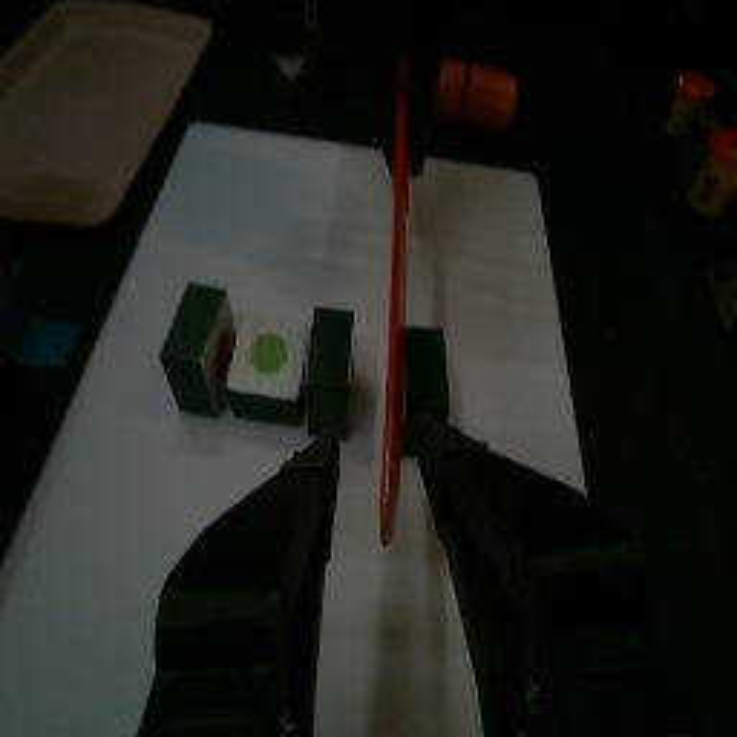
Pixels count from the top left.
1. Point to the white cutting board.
(508, 375)
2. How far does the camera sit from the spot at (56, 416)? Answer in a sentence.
The range from the camera to the spot at (56, 416) is 23 centimetres.
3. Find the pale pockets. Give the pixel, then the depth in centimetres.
I can't see the pale pockets here.
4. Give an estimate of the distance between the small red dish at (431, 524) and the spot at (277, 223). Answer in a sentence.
This photo doesn't show any small red dish.
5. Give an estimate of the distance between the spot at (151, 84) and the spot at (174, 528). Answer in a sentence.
From the spot at (151, 84) to the spot at (174, 528) it is 28 centimetres.
